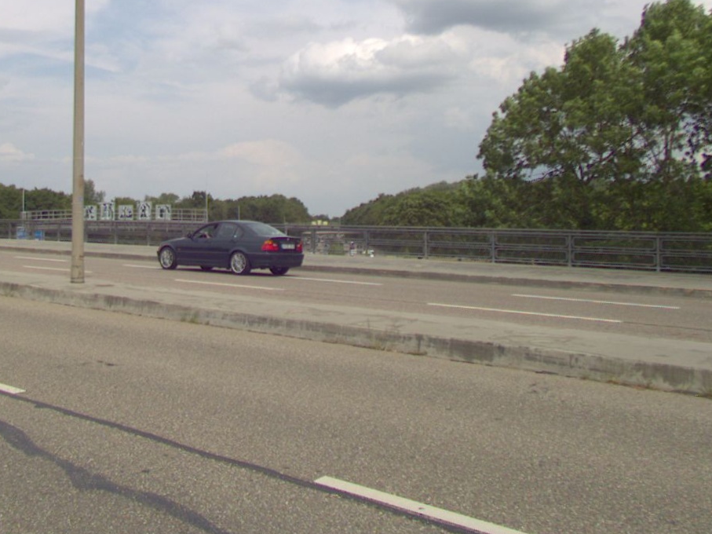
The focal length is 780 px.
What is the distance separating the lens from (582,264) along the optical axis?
24.1 m

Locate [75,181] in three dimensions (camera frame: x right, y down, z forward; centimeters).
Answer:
(-443, -129, 1183)

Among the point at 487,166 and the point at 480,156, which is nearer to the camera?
the point at 487,166

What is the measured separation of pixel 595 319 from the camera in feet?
41.0

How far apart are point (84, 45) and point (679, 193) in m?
18.1

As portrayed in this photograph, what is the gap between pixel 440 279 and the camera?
2131 cm

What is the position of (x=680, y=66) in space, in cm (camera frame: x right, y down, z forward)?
(828, -517, 2231)

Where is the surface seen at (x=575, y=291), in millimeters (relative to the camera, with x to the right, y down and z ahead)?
(4811, 482, 19358)

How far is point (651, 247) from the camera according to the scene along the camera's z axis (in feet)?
79.4

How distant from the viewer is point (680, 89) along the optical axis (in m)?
24.6

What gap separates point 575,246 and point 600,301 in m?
12.7

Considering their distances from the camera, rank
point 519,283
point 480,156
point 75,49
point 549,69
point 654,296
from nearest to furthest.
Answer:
point 75,49, point 654,296, point 519,283, point 549,69, point 480,156

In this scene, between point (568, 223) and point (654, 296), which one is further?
point (568, 223)

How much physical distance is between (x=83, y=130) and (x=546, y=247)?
18.2m

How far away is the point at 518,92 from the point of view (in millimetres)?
28846

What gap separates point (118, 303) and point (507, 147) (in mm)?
18723

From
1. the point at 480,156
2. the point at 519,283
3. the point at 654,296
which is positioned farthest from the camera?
the point at 480,156

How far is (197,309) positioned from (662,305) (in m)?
9.69

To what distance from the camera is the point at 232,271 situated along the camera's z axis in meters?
19.9

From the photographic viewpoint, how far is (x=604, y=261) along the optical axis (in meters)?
28.3

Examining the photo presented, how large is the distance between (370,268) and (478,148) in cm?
764

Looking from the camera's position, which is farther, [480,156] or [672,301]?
[480,156]

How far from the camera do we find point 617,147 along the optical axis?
2551cm
